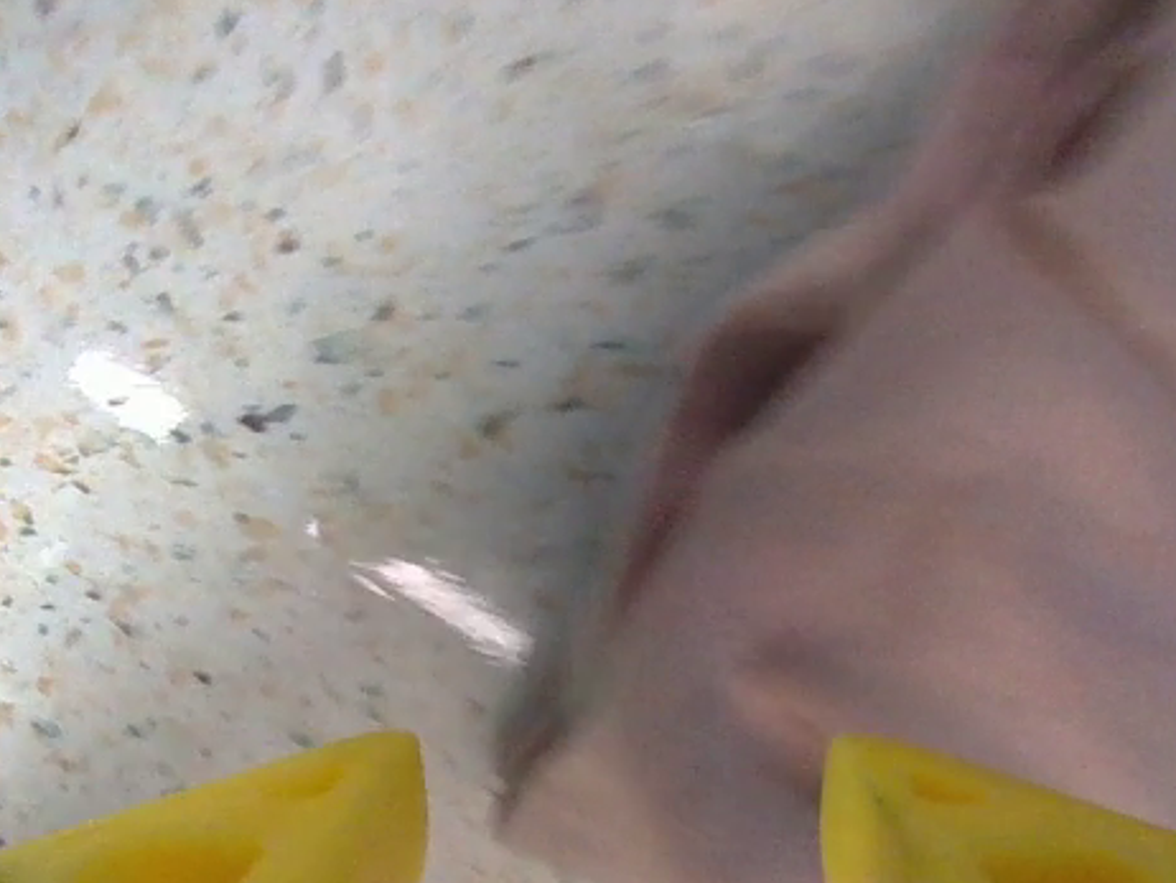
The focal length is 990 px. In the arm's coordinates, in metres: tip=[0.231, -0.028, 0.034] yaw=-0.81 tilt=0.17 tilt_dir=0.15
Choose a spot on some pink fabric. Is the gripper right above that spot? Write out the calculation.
Pink fabric: pixel (1034, 487)
Going straight down, the gripper lands at: (597, 612)
Error right in the image: about 0.053 m
Error up in the image: about 0.015 m
Image right, in the arm's axes = (cos(yaw), sin(yaw)) = (cos(-0.81), sin(-0.81)) = (0.689, -0.724)
Image up, in the arm's axes = (-sin(yaw), cos(yaw)) = (0.724, 0.689)
Move = error right * image right + error up * image up = 0.053 * (0.689, -0.724) + 0.015 * (0.724, 0.689) = (0.047, -0.028) m
New position = tip + move = (0.231, -0.028) + (0.047, -0.028) = (0.278, -0.056) m
Length of the move = sqrt(0.047^2 + (-0.028)^2) = 0.055 m
Lined up (within 0.02 m)? 0.055 >= 0.02, so no
